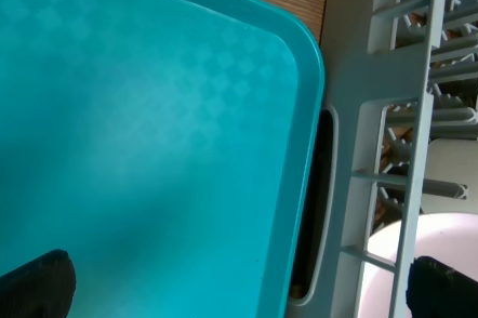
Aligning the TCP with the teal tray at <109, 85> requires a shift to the left.
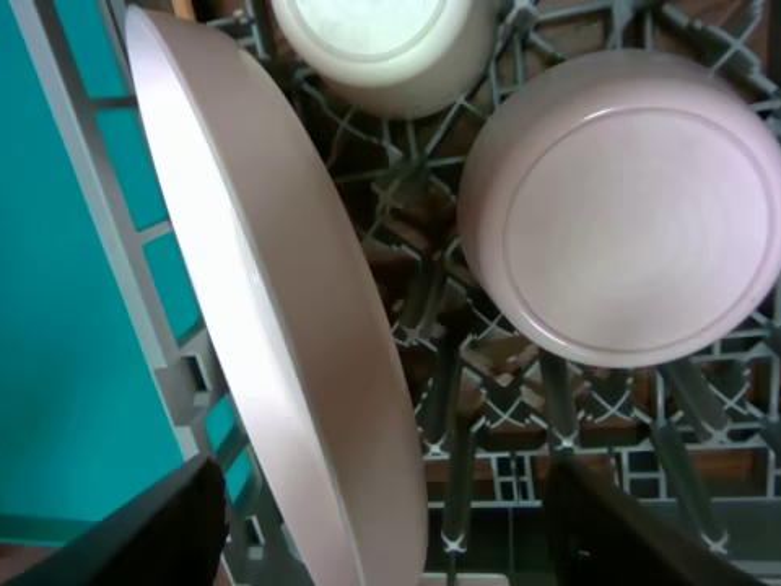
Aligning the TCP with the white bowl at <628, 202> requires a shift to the right.
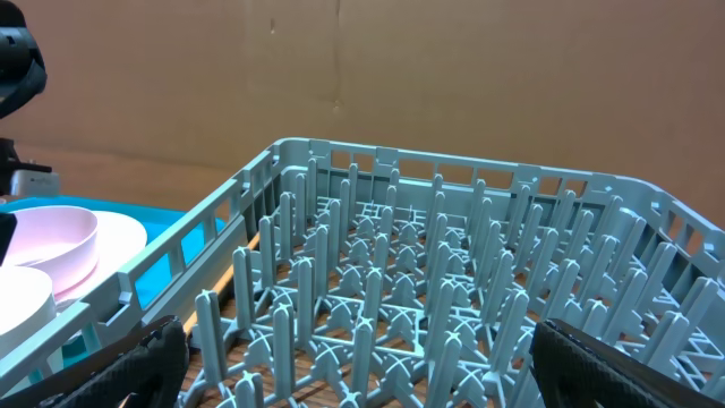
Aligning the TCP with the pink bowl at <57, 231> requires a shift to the left.
